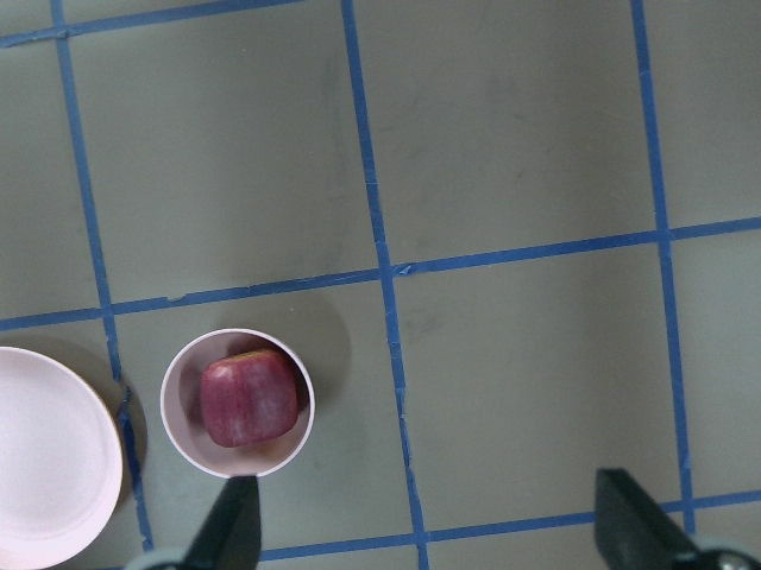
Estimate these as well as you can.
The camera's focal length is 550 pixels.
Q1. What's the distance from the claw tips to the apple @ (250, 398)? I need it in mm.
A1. 278 millimetres

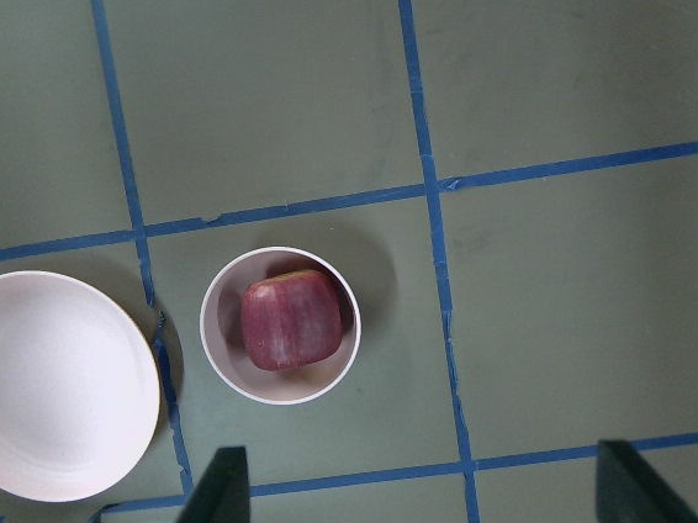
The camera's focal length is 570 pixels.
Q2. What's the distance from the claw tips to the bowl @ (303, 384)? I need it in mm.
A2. 291 millimetres

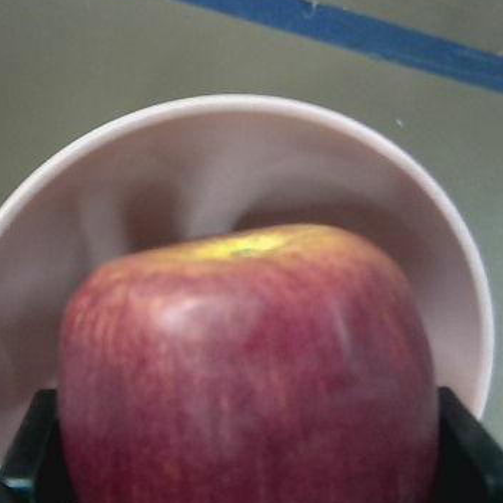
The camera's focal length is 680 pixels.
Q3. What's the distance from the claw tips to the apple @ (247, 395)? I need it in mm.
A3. 41 millimetres

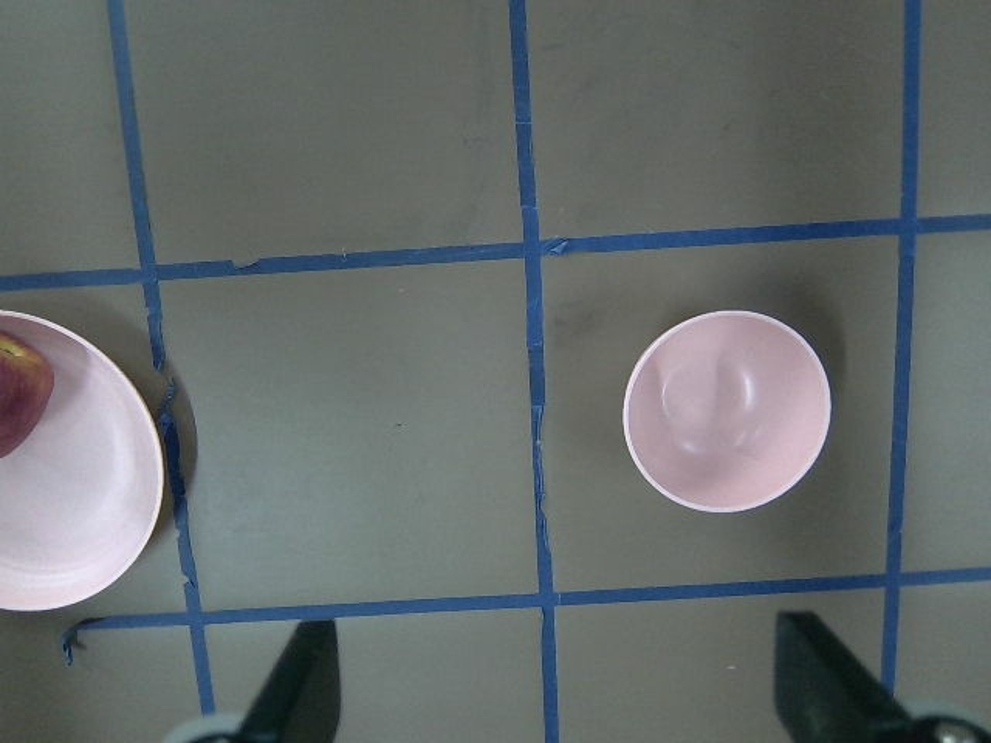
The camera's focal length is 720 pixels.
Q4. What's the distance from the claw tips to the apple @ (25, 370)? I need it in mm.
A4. 388 millimetres

